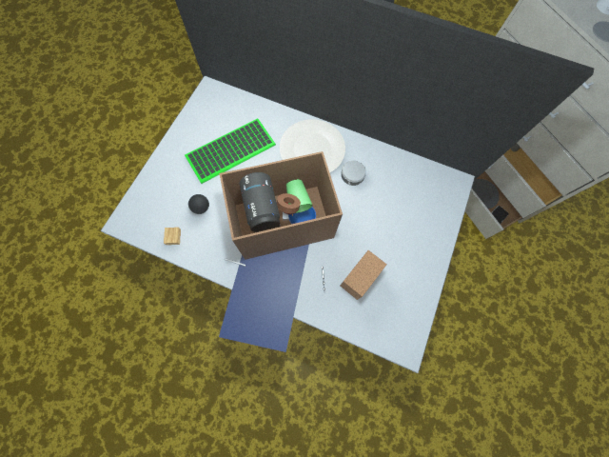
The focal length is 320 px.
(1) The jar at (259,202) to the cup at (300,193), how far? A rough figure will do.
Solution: 157 mm
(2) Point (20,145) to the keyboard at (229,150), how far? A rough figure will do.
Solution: 1621 mm
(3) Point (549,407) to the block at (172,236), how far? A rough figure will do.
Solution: 1845 mm
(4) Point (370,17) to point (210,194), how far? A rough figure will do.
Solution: 709 mm
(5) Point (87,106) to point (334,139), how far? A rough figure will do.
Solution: 1735 mm
